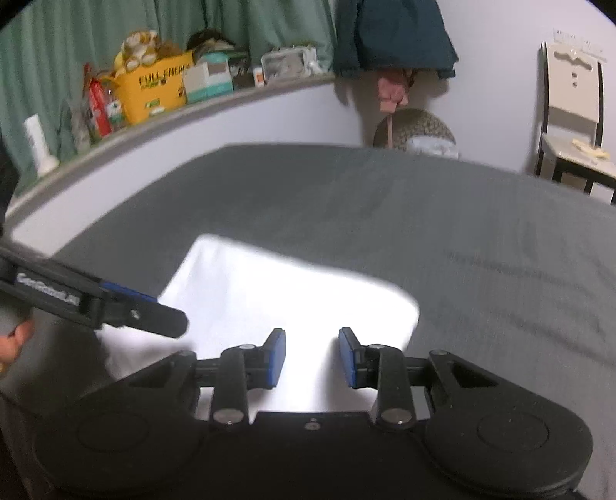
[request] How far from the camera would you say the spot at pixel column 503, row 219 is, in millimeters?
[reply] About 289 millimeters
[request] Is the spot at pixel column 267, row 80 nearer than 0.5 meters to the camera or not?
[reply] No
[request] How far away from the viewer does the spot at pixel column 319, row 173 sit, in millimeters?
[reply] About 445 millimeters
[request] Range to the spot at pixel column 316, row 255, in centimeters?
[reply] About 27.8 centimeters
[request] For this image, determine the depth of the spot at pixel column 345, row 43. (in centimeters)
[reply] About 94.1 centimeters
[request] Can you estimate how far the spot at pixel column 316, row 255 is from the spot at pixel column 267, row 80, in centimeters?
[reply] About 119.7 centimeters
